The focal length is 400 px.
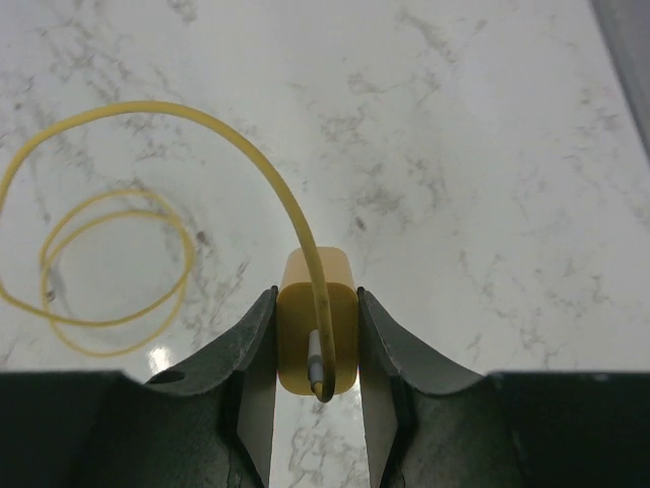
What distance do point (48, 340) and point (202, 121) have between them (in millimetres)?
208

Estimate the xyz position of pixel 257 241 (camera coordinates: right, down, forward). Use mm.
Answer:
(-53, -3, 323)

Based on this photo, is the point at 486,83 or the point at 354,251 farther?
the point at 486,83

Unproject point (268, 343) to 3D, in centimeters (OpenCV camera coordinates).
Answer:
(-1.3, 2.3, 9.4)

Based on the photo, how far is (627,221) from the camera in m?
0.356

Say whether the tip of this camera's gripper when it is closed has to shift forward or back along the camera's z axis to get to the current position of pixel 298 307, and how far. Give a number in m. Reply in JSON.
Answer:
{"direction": "back", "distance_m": 0.026}

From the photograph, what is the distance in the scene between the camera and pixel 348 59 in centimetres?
34.6

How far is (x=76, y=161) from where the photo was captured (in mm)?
315

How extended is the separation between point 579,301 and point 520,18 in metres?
0.264

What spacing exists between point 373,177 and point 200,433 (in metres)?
0.319

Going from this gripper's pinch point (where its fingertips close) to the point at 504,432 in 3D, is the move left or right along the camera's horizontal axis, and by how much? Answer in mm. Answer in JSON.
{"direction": "right", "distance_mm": 17}

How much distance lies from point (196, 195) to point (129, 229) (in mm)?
59

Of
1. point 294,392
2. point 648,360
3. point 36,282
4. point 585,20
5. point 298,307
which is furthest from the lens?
point 585,20

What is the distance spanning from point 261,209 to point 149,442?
11.83 inches

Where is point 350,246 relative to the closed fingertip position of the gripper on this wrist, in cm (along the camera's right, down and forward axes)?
(2.5, -1.9, 18.1)

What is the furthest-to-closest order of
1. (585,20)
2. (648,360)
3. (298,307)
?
1. (585,20)
2. (648,360)
3. (298,307)

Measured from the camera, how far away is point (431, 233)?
1.107ft

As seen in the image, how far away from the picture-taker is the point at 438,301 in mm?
332

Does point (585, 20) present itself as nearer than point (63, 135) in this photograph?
No

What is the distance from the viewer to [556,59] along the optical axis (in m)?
0.365

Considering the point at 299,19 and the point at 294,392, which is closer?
the point at 294,392

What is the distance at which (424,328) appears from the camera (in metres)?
0.329

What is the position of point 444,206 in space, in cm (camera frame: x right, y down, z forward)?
(10.4, -3.3, 34.1)

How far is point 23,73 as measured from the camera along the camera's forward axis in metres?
0.318

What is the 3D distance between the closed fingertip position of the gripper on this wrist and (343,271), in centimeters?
1.5

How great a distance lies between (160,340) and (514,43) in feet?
1.323

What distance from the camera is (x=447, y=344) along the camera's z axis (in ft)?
1.081
